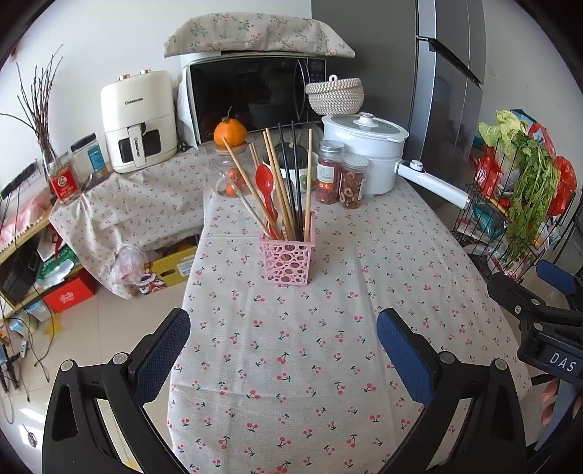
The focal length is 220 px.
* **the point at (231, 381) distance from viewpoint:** 251 mm
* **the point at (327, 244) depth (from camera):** 441 mm
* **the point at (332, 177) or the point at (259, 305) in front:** The point at (259, 305)
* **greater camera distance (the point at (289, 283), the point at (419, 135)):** The point at (419, 135)
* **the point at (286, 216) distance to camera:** 340 mm
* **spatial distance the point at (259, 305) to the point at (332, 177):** 324 mm
